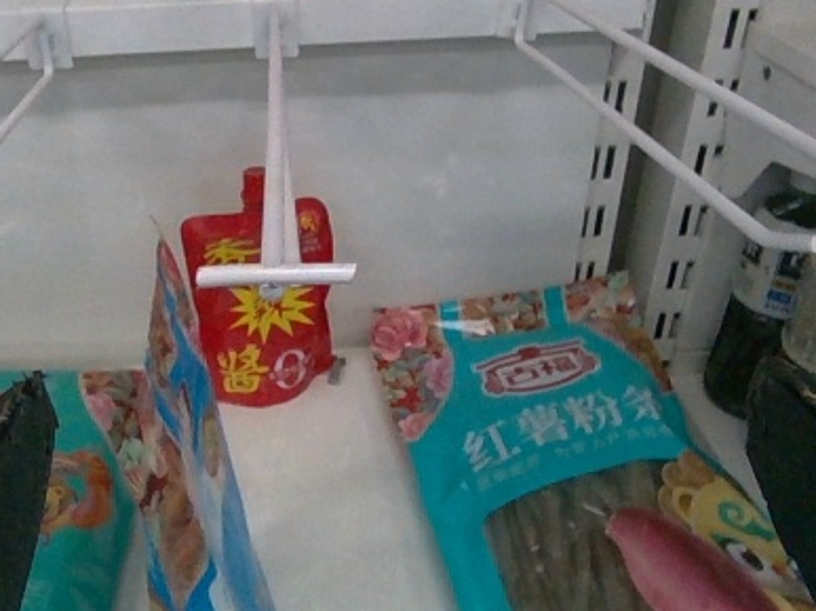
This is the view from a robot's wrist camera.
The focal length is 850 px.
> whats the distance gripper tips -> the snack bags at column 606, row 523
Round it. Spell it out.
Forty centimetres.
